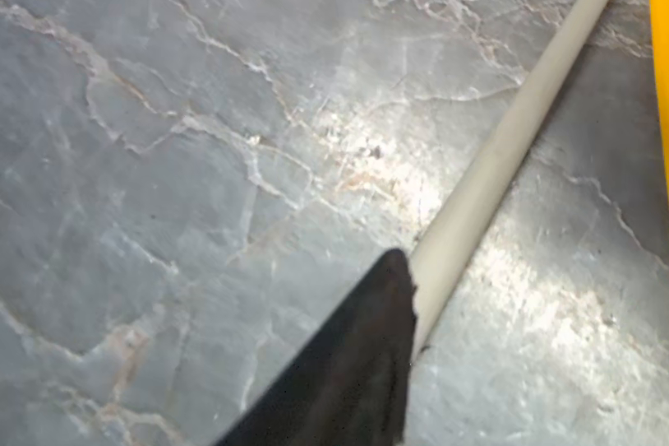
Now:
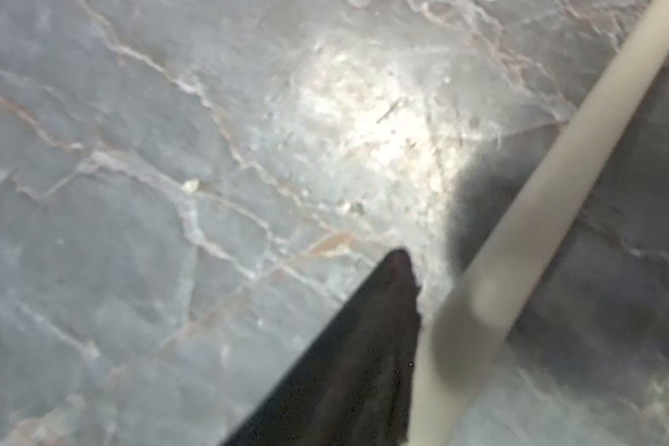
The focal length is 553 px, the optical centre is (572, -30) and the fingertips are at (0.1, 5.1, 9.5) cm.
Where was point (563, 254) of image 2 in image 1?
[517, 183]
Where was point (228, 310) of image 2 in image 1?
[277, 234]
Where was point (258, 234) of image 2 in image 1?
[302, 175]
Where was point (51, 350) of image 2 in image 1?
[142, 269]
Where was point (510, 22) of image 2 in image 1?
[486, 15]
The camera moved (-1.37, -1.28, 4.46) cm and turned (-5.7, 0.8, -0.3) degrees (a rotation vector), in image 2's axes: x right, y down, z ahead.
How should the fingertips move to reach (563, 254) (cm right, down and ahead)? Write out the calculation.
In image 1: (517, 183)
Lens distortion: small
Corrected for the turn = (517, 183) rotated by (5.7, -0.8, 0.3) degrees = (510, 122)
Disparity in y = 122 - 254 = -132 px
Pixels from centre = 122 - (-30) = 152 px
Depth = (focal length * move down - pixels from centre * move ahead) / disparity = (553 * (-1.28) - 152 * 4.46) / (-132) = (-707.84 - 677.92) / (-132) = -1385.76 / (-132) = 10.5 cm
Right of the camera: about -0.2 cm
Down from the camera: about 5.0 cm
From the fingertips = (right, down, depth) - fingertips = (-0.2, 5.0, 10.5) - (0.1, 5.1, 9.5) = (-0.3, -0.1, 1.0) cm
Between the fingers? maybe
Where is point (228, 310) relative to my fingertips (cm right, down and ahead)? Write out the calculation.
In image 1: (277, 234)
Lens distortion: small
Corrected for the turn = (277, 234) rotated by (5.7, -0.8, 0.3) degrees = (278, 169)
Disparity in y = 169 - 310 = -141 px
Pixels from centre = 169 - (-30) = 199 px
Depth = (focal length * move down - pixels from centre * move ahead) / disparity = (553 * (-1.28) - 199 * 4.46) / (-141) = (-707.84 - 887.54) / (-141) = -1595.38 / (-141) = 11.3 cm
Right of the camera: about -7.1 cm
Down from the camera: about 6.5 cm
From the fingertips = (right, down, depth) - fingertips = (-7.1, 6.5, 11.3) - (0.1, 5.1, 9.5) = (-7.2, 1.4, 1.8) cm
Between the fingers? no
